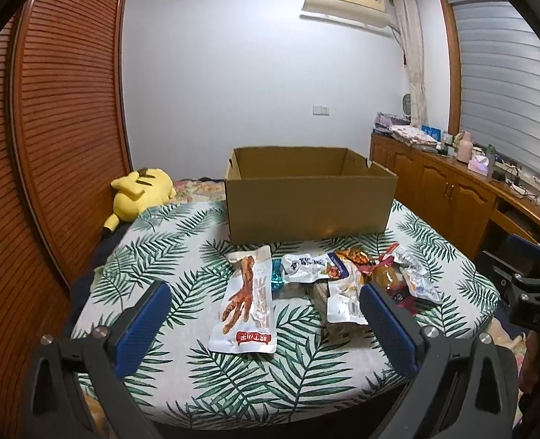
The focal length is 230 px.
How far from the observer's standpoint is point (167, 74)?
1601mm

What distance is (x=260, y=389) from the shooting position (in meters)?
0.18

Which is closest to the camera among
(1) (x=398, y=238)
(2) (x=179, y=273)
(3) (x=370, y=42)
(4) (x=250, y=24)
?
(2) (x=179, y=273)

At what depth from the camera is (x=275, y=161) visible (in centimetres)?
56.3

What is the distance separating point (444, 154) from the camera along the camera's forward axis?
1.39 metres

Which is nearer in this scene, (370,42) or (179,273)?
(179,273)

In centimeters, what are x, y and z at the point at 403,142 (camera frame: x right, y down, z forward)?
(115.8, -66.8, 163.3)

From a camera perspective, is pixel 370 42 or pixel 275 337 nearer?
pixel 275 337

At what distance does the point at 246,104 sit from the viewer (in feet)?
6.18

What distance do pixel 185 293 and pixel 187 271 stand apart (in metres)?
0.05

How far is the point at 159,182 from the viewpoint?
106.5cm

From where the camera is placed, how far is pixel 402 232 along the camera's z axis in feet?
1.40

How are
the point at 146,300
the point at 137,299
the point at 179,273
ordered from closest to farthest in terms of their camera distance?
the point at 146,300 < the point at 137,299 < the point at 179,273

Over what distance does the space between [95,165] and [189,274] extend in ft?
2.69

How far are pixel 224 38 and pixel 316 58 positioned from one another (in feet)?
2.87

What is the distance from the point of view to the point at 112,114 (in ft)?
2.79

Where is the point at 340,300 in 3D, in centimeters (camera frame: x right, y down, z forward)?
(7.9, 9.1, 23.3)

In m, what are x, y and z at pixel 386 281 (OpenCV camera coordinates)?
(0.159, 0.084, 0.270)

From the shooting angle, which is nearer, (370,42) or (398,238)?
(398,238)

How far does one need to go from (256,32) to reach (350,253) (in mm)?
2129

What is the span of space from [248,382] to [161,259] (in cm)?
25.9

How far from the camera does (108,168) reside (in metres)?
0.86

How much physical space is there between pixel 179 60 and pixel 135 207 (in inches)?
61.95
